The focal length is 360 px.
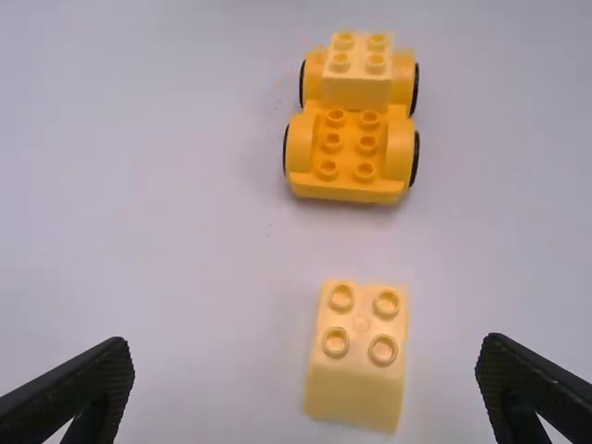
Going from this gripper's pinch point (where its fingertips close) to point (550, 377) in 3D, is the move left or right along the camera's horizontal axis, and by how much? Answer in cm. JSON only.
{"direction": "right", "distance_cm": 4.7}

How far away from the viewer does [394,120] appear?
0.517 ft

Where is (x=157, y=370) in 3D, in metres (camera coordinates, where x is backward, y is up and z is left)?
(-0.145, -0.059, 0.059)

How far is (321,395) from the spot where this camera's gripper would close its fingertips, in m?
0.036

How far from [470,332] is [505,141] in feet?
0.347

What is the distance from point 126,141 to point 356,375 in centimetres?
18.1

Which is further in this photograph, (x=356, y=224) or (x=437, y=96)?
(x=437, y=96)

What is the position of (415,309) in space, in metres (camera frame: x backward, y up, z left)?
(-0.149, -0.035, -0.046)

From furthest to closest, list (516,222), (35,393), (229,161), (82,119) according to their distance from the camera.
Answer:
(82,119) → (229,161) → (516,222) → (35,393)

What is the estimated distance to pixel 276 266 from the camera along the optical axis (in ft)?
0.536

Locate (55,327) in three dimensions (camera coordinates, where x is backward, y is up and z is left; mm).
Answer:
(-157, -45, 109)

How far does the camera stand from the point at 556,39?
224mm

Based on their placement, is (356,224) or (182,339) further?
(356,224)

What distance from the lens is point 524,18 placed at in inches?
9.34

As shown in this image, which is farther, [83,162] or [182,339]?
[83,162]

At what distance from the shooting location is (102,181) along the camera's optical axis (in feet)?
0.644

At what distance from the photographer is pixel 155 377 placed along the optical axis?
143 mm

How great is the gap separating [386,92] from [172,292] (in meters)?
0.133

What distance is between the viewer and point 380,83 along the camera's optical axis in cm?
16.3

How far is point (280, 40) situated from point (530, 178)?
178mm

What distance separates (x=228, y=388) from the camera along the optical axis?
14.0 centimetres

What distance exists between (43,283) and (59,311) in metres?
0.019

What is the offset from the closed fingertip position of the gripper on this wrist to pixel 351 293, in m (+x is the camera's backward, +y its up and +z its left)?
(-0.036, 0.010, -0.017)

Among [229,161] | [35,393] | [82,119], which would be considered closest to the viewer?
[35,393]

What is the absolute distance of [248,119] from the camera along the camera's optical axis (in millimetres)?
210

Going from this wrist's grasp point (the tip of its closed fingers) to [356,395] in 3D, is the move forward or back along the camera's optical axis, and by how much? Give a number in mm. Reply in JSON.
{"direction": "forward", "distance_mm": 25}

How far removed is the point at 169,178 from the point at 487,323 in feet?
0.548
